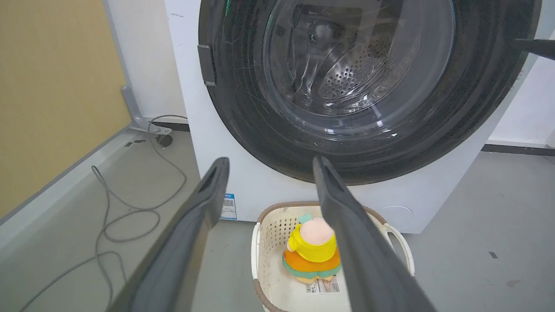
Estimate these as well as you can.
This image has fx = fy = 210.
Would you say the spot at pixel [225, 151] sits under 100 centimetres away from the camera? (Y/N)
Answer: Y
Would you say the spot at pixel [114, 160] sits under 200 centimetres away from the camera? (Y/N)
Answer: Y
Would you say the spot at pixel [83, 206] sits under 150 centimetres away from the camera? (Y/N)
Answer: Y
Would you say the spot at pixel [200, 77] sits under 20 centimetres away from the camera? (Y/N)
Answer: N
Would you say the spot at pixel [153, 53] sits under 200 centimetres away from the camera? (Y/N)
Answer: Y
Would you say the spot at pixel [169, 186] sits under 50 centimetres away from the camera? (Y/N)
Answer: N
